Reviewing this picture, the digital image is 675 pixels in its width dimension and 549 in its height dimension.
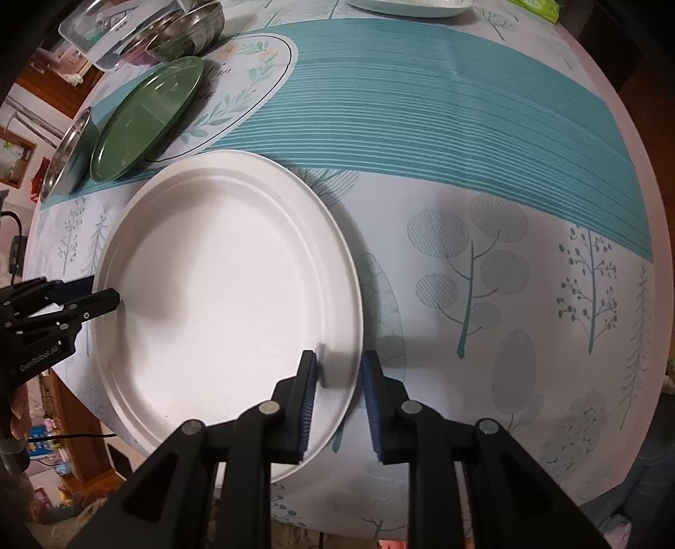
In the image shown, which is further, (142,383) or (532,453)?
(142,383)

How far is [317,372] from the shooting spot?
0.120 metres

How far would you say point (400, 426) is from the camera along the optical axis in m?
0.073

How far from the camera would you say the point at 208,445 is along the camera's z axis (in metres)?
0.062

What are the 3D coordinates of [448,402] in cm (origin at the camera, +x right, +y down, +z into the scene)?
(6.3, 6.4, 12.8)

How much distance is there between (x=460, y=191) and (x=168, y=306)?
0.206m

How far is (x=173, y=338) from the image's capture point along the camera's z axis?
5.91 inches

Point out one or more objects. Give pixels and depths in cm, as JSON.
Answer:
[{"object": "tablecloth", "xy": [464, 127], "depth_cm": 13.9}]

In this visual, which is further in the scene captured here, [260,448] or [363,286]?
[363,286]

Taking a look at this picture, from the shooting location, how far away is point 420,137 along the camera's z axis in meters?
0.142

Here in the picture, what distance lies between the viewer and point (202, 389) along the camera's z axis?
0.471ft

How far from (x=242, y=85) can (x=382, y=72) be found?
122 mm

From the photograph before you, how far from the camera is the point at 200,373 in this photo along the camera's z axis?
14.5 cm

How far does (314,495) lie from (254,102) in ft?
0.967

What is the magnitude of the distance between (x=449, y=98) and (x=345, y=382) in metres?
0.208

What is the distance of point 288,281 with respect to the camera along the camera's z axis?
0.140 metres

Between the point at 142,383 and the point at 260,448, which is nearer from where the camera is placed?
the point at 260,448

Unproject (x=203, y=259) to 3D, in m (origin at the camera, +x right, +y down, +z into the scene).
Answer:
(-0.087, -0.020, 0.150)
